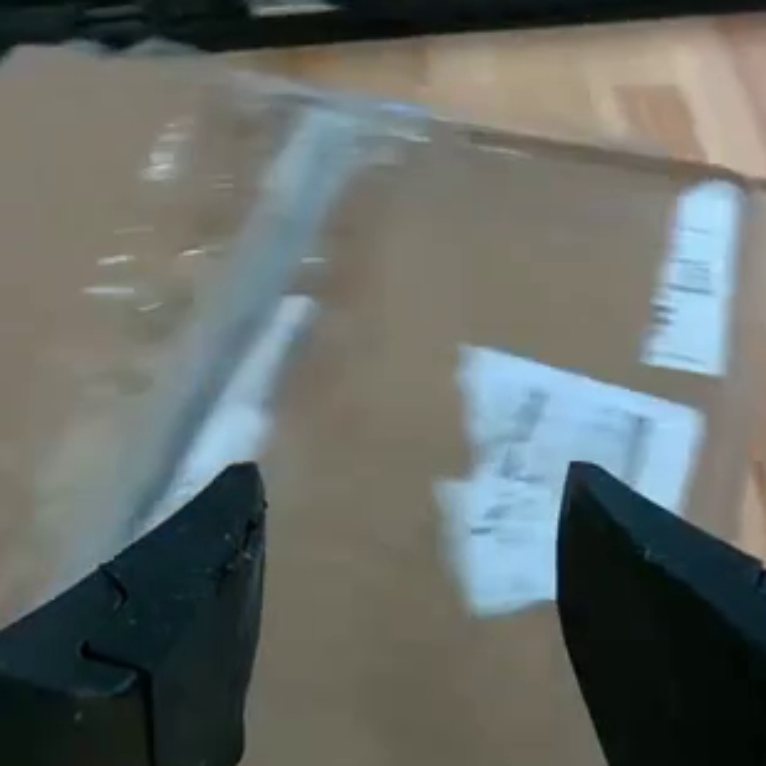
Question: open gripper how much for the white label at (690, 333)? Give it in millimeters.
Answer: 30 millimeters.

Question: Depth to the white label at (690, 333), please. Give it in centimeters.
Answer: 34.3 centimeters.

